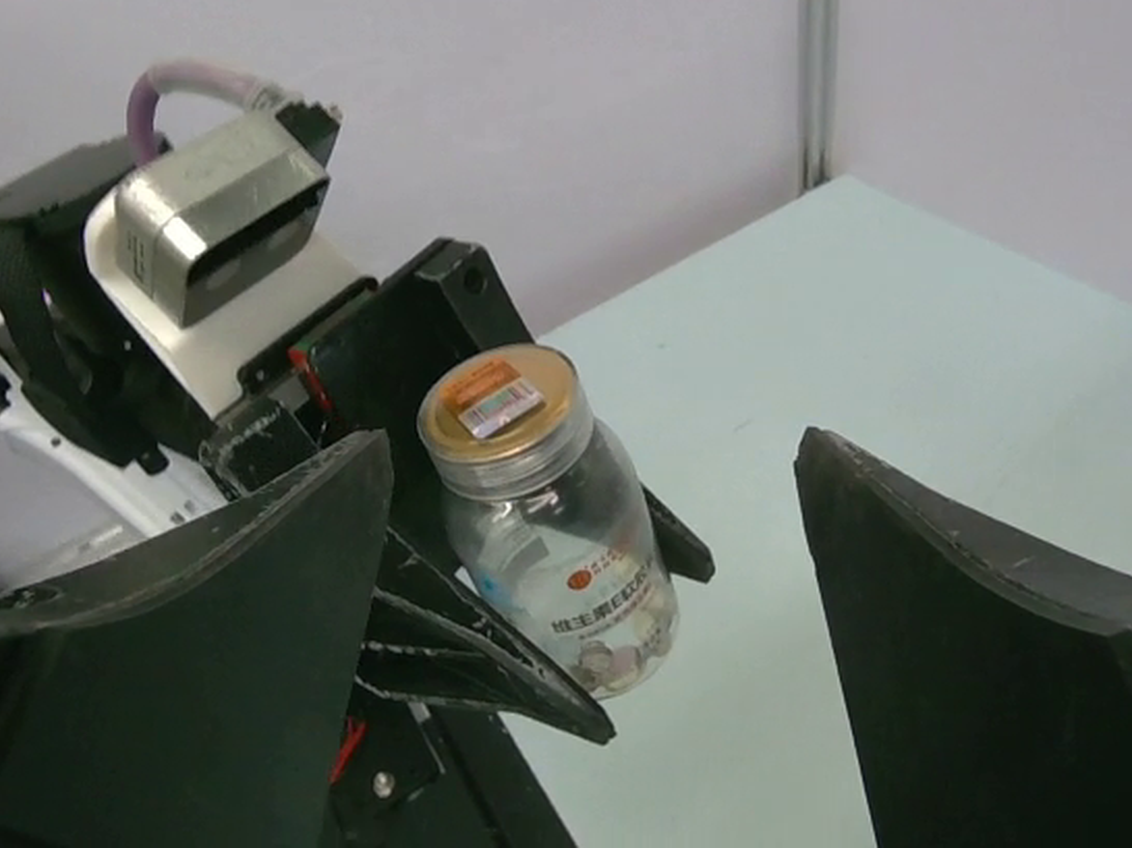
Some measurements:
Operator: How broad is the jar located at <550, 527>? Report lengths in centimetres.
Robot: 4.8
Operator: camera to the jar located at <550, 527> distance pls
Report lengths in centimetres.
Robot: 19.0
